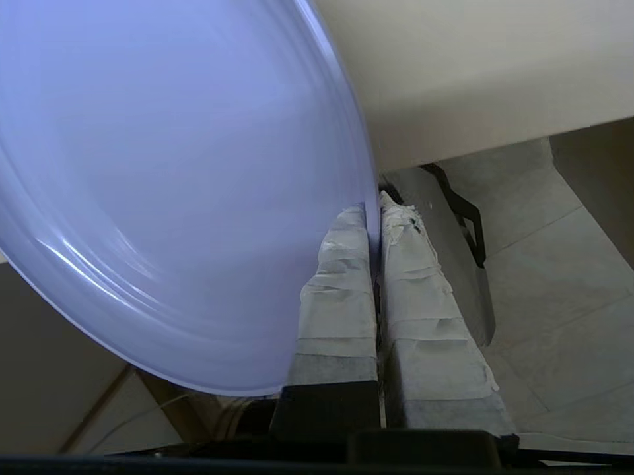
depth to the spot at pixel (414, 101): 0.17 m
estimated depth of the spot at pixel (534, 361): 1.39 m
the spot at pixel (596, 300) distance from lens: 1.23 m
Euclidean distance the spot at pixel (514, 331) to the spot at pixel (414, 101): 1.36 m
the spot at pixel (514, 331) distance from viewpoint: 1.35 m
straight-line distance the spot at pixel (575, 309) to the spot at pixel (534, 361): 0.24 m
